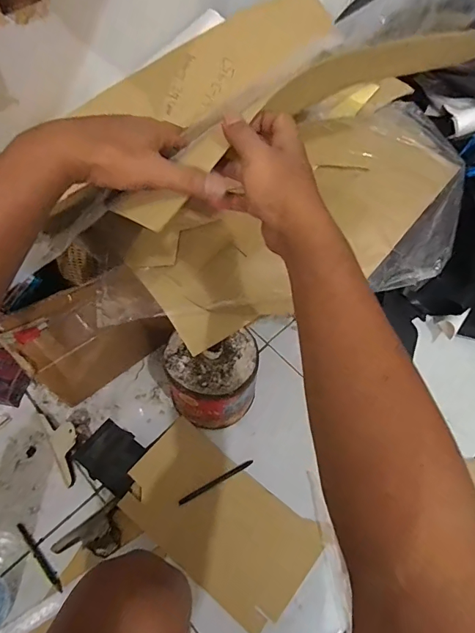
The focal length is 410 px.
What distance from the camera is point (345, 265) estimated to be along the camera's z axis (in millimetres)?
284

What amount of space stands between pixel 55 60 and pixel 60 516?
2.378 ft

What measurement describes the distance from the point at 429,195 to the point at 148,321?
0.491 m

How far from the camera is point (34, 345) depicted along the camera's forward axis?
1.904 ft

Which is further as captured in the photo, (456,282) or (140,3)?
(456,282)

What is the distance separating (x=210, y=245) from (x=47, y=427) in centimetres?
45.8

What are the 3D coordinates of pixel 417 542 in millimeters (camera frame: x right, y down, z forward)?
(85, 106, 194)

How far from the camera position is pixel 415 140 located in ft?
2.212

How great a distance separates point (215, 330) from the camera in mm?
549

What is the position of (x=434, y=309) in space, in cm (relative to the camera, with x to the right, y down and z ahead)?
(39.7, -1.4, 83.5)

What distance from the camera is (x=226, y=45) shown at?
0.735m

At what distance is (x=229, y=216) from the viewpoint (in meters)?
0.574

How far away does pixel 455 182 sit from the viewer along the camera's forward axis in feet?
2.160

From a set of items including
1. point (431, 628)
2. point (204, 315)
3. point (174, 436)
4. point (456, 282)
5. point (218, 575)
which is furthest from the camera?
point (456, 282)

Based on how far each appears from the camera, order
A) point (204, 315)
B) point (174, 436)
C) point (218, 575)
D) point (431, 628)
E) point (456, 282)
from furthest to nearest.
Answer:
point (456, 282), point (174, 436), point (218, 575), point (204, 315), point (431, 628)

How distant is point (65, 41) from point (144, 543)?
791 millimetres

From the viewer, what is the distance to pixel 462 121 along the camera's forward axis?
86.8cm

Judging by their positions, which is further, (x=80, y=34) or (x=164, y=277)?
(x=80, y=34)

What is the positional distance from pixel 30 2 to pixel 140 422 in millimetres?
645

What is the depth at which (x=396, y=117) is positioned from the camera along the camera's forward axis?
0.702 meters

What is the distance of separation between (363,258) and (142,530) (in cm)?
53.2

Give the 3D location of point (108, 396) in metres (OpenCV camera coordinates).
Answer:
(-0.239, 0.148, 0.764)

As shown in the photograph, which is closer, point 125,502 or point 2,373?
point 125,502
